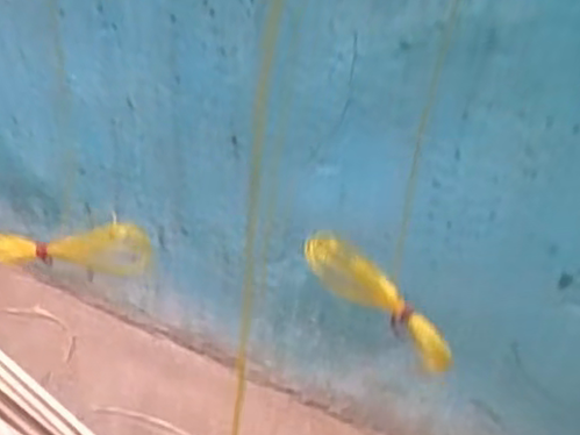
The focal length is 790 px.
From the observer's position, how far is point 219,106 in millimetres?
763

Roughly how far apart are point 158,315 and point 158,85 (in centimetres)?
33.9

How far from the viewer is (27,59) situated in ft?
2.71

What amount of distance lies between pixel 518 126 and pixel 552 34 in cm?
8.2

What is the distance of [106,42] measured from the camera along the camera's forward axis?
2.519 feet

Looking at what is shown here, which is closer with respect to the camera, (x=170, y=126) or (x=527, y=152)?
(x=527, y=152)

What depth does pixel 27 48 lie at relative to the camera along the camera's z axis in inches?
32.09

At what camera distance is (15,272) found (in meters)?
1.08

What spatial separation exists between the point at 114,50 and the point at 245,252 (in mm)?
258

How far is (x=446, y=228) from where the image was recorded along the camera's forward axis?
73.6 cm

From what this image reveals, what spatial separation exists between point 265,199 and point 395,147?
16.1 cm

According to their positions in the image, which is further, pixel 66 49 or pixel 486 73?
pixel 66 49

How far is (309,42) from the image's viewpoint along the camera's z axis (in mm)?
676

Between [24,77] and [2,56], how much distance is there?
33mm

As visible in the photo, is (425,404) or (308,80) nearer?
(308,80)

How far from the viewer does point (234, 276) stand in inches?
35.20

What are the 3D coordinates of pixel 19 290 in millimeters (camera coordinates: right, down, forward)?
(-373, 101, 1062)

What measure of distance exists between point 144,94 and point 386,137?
25.6 cm

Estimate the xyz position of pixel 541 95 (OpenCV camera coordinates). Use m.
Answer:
(0.188, -0.092, 0.617)

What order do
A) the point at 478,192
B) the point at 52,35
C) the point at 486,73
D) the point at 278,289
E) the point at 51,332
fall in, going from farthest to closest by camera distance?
the point at 51,332 → the point at 278,289 → the point at 52,35 → the point at 478,192 → the point at 486,73

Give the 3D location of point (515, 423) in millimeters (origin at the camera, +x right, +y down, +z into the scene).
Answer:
(227, 209, 834)

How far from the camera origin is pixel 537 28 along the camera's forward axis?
0.59 meters

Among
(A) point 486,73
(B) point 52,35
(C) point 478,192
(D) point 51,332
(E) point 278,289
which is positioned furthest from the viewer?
(D) point 51,332
